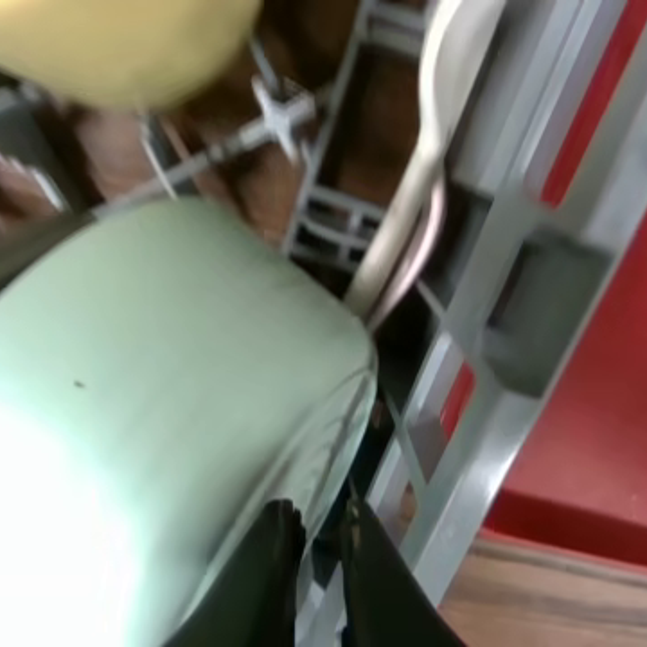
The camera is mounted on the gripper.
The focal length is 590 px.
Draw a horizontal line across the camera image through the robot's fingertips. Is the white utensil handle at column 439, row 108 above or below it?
above
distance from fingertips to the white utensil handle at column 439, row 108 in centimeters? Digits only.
9.5
